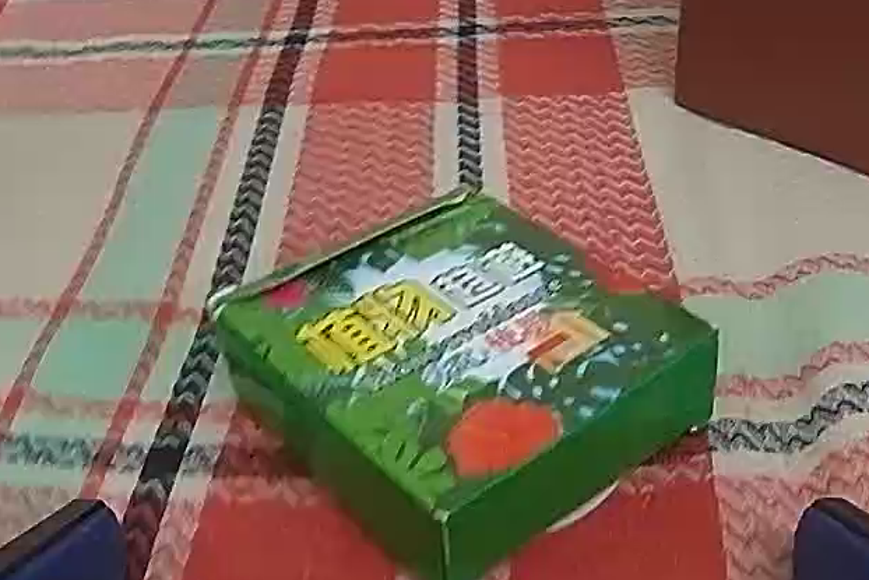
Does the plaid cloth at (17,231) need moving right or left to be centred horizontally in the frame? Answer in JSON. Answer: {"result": "right"}
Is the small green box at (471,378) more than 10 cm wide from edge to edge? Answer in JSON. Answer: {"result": false}
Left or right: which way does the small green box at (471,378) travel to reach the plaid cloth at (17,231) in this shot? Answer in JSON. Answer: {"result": "left"}
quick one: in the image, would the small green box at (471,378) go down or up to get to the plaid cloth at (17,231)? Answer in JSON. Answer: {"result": "up"}
